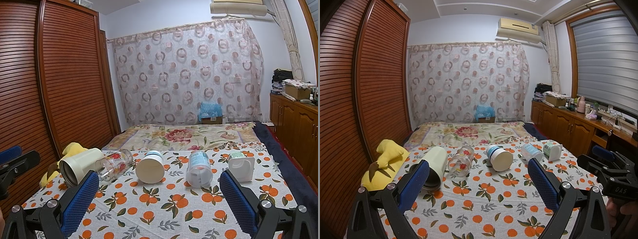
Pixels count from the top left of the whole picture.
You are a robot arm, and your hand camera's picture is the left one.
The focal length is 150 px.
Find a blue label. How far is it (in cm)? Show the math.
Position in the image: (199, 158)
Edge pixels: (189, 158), (209, 159)
Span in the image = sqrt((209 - 189)^2 + (159 - 158)^2) = 20 px
Physical span ≈ 4.7 cm
Distance = focal length * physical span / span in the image = 150 * 4.7 / 20 = 35.2 cm
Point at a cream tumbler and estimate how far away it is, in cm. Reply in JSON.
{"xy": [80, 165], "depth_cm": 35.9}
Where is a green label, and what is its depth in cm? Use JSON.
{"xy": [237, 155], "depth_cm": 32.2}
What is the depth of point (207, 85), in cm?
204.0
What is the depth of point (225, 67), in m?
1.87
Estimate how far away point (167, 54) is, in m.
2.04
